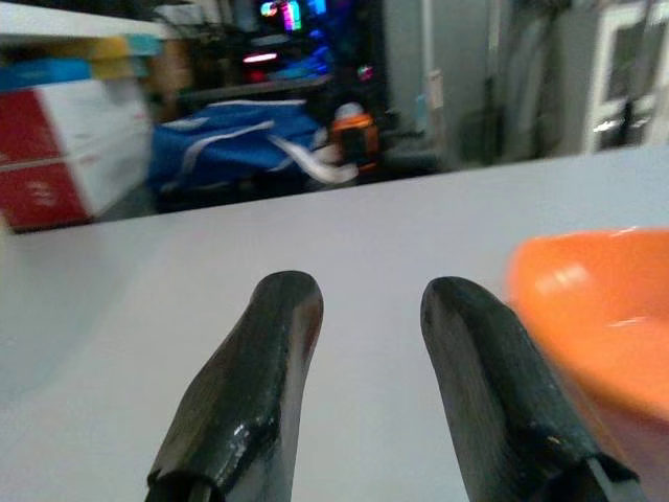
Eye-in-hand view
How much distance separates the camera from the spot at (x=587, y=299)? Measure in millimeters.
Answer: ~287 millimeters
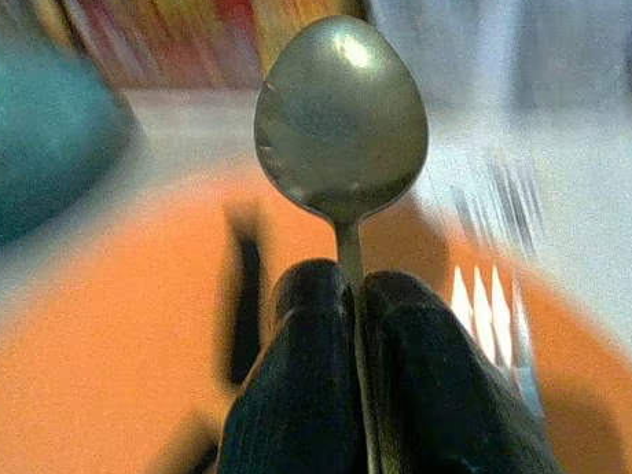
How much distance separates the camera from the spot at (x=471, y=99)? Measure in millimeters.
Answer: ~290 millimeters
